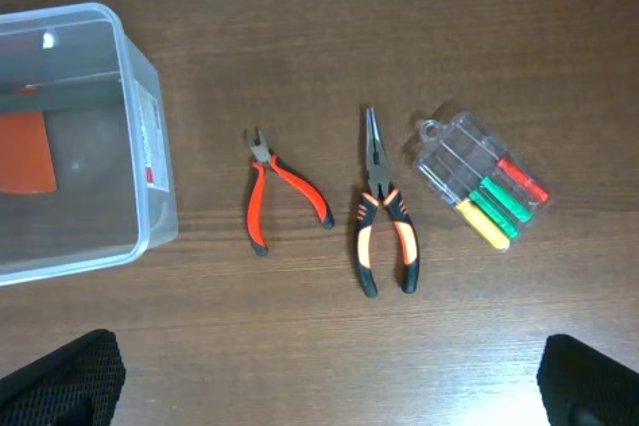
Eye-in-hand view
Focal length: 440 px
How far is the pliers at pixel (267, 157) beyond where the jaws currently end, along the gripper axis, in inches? 11.8 inches
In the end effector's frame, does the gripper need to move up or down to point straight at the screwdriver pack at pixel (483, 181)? Down
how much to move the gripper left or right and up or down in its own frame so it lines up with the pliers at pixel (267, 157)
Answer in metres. 0.059 metres left; 0.062 metres down
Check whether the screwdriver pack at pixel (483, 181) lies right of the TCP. Yes
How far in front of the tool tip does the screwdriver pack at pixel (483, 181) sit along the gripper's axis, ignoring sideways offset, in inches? 11.5 inches
